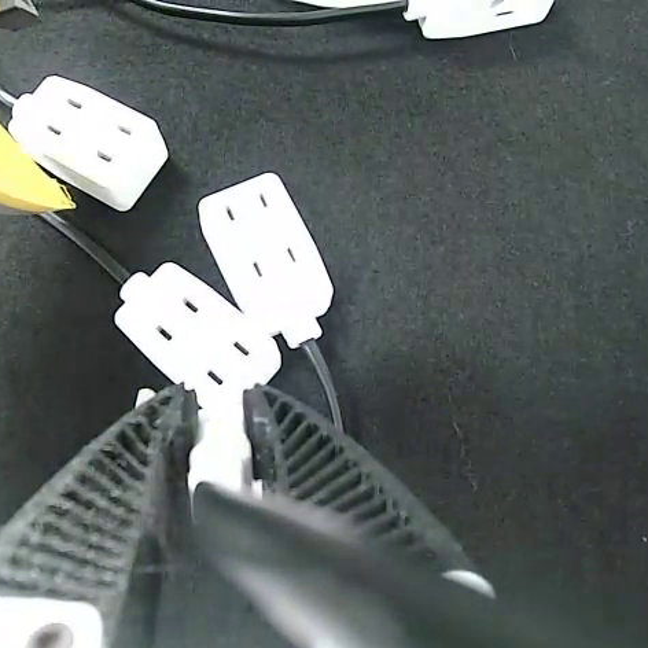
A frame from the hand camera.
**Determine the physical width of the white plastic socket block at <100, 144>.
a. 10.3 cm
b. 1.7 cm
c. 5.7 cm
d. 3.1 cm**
d

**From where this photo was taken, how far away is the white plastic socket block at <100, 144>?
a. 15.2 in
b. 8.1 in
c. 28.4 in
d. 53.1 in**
b

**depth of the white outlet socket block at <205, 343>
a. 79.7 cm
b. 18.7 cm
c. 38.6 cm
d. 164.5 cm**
b

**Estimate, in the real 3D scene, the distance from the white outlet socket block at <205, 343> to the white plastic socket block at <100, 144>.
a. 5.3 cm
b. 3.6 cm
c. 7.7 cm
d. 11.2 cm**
c

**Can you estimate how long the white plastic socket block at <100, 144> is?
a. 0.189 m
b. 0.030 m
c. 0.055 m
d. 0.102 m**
c

